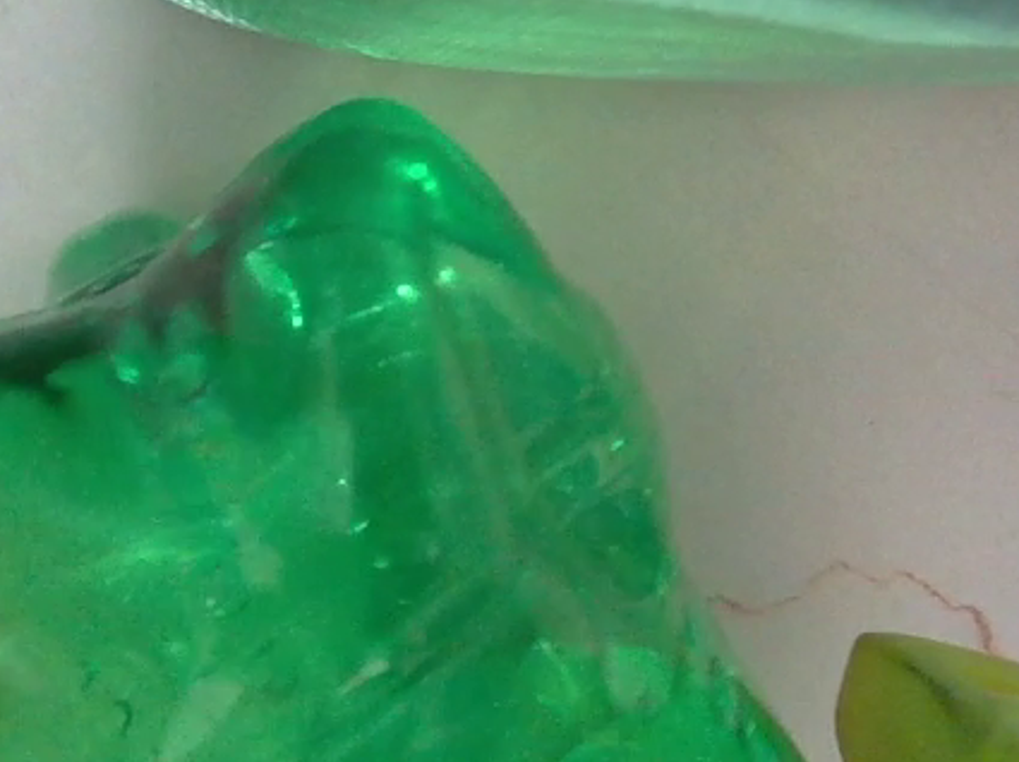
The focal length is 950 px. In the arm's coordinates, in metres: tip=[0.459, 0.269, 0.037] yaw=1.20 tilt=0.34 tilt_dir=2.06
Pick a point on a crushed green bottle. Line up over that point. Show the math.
Crushed green bottle: pixel (312, 552)
Going straight down, the gripper lands at: (416, 672)
Error right in the picture ≈ -0.013 m
Error up in the picture ≈ 0.024 m
Picture right, in the arm's axes = (cos(yaw), sin(yaw)) = (cos(1.20), sin(1.20)) = (0.362, 0.932)
Picture up, in the arm's axes = (-sin(yaw), cos(yaw)) = (-0.932, 0.362)
Move = error right × picture right + error up × picture up = -0.013 × (0.362, 0.932) + 0.024 × (-0.932, 0.362) = (-0.027, -0.003) m
Target = tip + move = (0.459, 0.269) + (-0.027, -0.003) = (0.432, 0.266) m
Length of the move = √((-0.027)² + (-0.003)²) = 0.027 m
Lined up already (within 0.02 m)? 0.027 ≥ 0.02, so no
